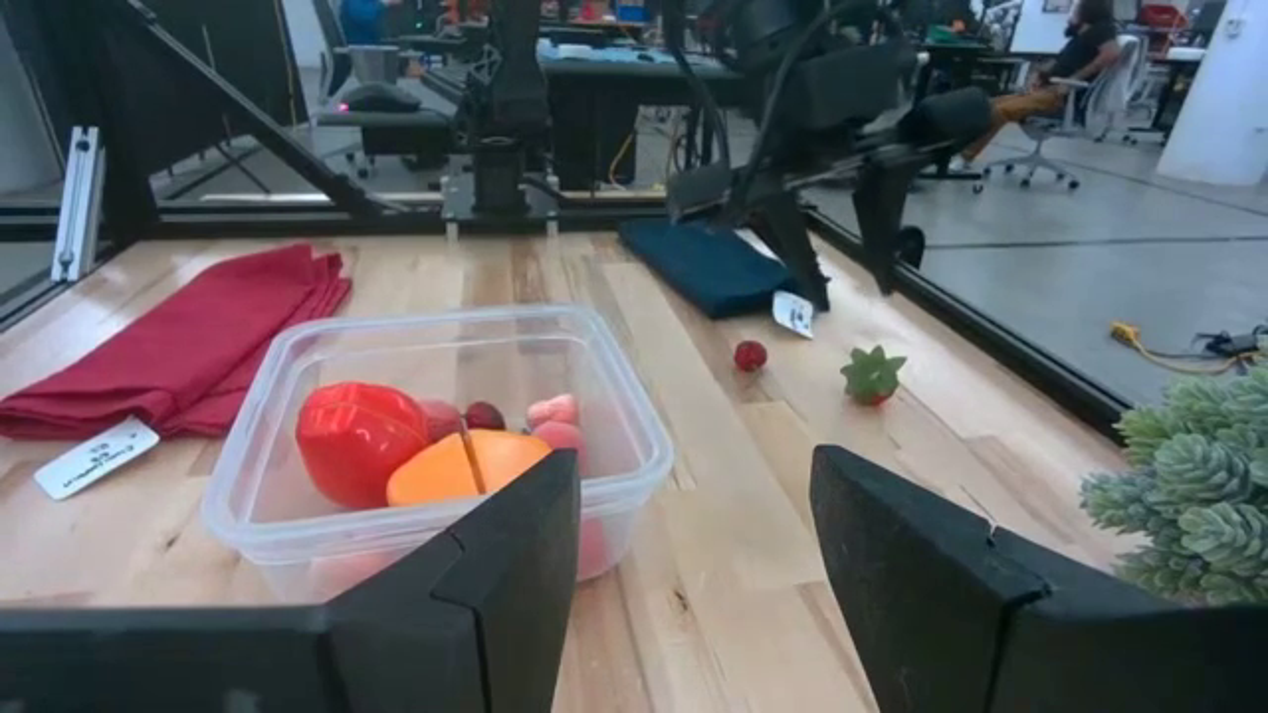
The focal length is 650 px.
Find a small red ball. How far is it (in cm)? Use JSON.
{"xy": [749, 353], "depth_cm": 45.5}
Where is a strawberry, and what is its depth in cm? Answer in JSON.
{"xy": [482, 412], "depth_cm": 35.9}
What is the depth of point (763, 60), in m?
0.36
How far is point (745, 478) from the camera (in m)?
0.35
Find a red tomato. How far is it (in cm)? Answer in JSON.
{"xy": [363, 422], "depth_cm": 29.0}
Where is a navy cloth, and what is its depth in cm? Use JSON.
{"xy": [710, 266], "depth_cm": 59.5}
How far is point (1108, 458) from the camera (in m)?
0.39
